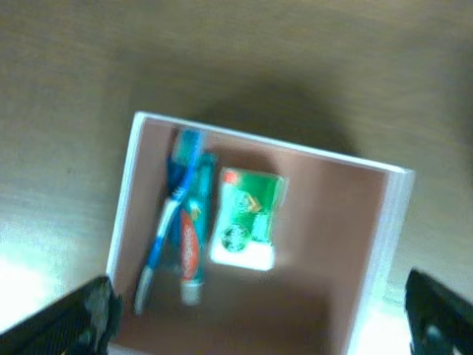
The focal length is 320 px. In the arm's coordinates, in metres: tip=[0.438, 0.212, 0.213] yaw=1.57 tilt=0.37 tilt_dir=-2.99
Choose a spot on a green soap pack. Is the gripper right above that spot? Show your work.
Green soap pack: at (251, 188)
Where the gripper would land: (261, 203)
Offset right in the image: about -0.009 m
Offset up in the image: about 0.012 m
Image right, in the arm's axes = (cos(yaw), sin(yaw)) = (cos(1.57), sin(1.57)) = (0.001, 1.000)
Image up, in the arm's axes = (-sin(yaw), cos(yaw)) = (-1.000, 0.001)
Move = offset right * image right + offset up * image up = -0.009 * (0.001, 1.000) + 0.012 * (-1.000, 0.001) = (-0.012, -0.009) m
New position = tip + move = (0.438, 0.212) + (-0.012, -0.009) = (0.426, 0.203) m
Distance to move = sqrt((-0.012)^2 + (-0.009)^2) = 0.015 m
Lined up (within 0.02 m)? 0.015 < 0.02, so yes
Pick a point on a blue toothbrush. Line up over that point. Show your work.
Blue toothbrush: at (189, 137)
Where the gripper would land: (261, 203)
Offset right in the image: about -0.068 m
Offset up in the image: about 0.059 m
Image right, in the arm's axes = (cos(yaw), sin(yaw)) = (cos(1.57), sin(1.57)) = (0.001, 1.000)
Image up, in the arm's axes = (-sin(yaw), cos(yaw)) = (-1.000, 0.001)
Move = offset right * image right + offset up * image up = -0.068 * (0.001, 1.000) + 0.059 * (-1.000, 0.001) = (-0.059, -0.068) m
New position = tip + move = (0.438, 0.212) + (-0.059, -0.068) = (0.379, 0.144) m
Distance to move = sqrt((-0.059)^2 + (-0.068)^2) = 0.090 m
Lined up before the move (within 0.02 m)? 0.090 >= 0.02, so no
